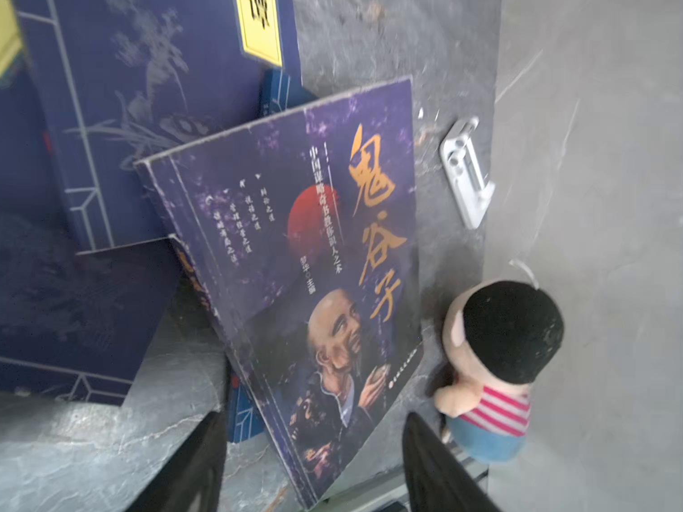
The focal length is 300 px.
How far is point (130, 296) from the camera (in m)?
0.125
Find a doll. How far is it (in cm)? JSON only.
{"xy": [503, 332], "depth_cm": 28.2}
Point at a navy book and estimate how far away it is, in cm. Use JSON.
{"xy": [284, 200], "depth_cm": 14.3}
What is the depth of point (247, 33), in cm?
15.3
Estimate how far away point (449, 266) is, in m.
0.346
